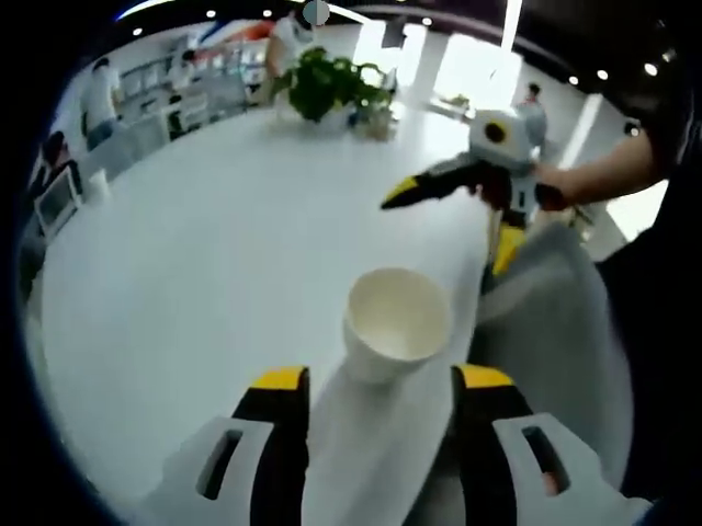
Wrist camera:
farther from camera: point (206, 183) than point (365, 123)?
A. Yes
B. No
B. No
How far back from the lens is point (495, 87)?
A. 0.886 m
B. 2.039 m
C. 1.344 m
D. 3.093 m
D. 3.093 m
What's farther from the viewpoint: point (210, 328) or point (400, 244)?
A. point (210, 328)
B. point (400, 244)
B. point (400, 244)
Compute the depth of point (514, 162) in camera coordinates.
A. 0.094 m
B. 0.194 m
B. 0.194 m
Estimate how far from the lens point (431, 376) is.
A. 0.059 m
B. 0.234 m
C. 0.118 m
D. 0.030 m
B. 0.234 m
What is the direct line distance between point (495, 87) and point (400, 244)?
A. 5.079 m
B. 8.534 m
A. 5.079 m
